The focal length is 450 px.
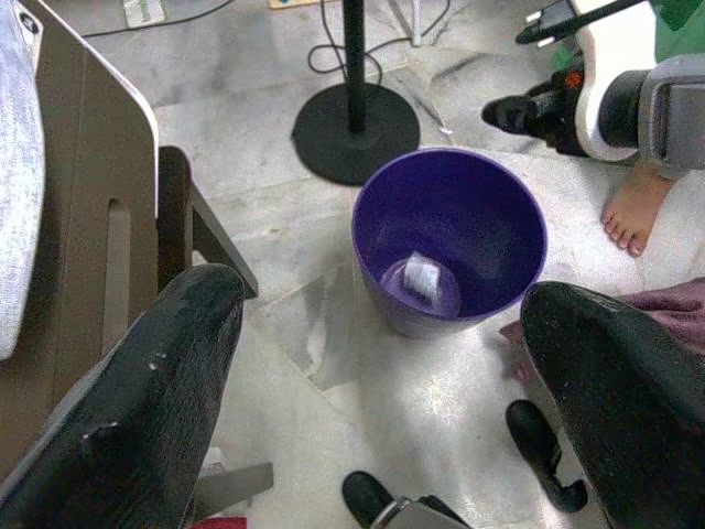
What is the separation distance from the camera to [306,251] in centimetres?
90.6

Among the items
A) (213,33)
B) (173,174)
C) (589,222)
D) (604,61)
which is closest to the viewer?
(604,61)

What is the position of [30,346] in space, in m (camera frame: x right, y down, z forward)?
(-0.170, 0.041, 0.233)

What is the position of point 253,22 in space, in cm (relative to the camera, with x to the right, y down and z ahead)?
(-26.3, -62.3, 113.6)

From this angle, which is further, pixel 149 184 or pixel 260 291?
pixel 260 291

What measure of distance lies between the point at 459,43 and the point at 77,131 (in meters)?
1.050

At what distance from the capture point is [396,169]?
0.672 m

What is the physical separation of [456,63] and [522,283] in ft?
2.294

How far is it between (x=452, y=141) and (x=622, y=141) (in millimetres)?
731

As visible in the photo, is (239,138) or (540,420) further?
(239,138)

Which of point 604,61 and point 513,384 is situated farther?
point 513,384

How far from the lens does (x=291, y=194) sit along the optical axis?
95.3 cm

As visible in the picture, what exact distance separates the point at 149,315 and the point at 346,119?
0.991 metres

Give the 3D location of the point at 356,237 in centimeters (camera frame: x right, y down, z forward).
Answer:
(-0.1, -4.0, 61.7)

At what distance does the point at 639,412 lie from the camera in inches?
2.59

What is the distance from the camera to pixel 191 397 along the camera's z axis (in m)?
0.071

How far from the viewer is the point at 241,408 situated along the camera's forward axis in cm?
79.5

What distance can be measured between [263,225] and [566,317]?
87.8 centimetres

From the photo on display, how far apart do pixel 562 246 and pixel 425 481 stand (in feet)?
1.760

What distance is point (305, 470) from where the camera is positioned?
2.493 ft

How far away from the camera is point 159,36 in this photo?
111.5 centimetres

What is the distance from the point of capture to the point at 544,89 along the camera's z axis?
359 millimetres

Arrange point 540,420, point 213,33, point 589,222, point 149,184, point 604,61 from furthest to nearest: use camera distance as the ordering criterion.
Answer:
1. point 213,33
2. point 589,222
3. point 540,420
4. point 149,184
5. point 604,61
